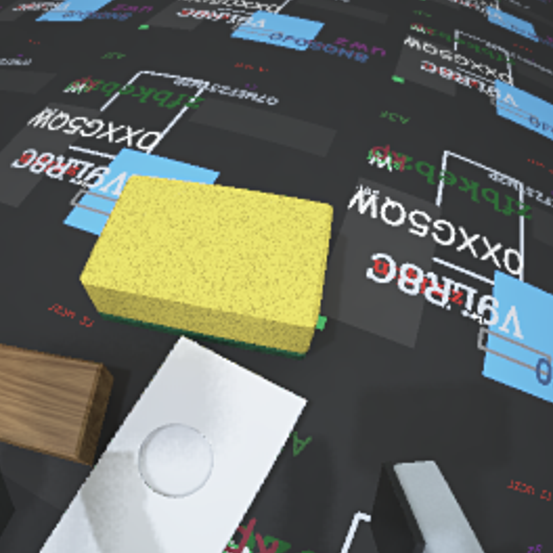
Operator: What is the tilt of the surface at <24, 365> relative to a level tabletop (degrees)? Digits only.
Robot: 0
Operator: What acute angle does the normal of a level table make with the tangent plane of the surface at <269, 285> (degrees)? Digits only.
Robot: 90
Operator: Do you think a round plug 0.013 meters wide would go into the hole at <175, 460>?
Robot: yes
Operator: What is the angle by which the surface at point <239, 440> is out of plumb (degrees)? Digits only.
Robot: 90
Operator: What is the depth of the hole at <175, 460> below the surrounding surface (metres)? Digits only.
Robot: 0.005
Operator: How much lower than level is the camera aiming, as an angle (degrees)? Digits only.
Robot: 57
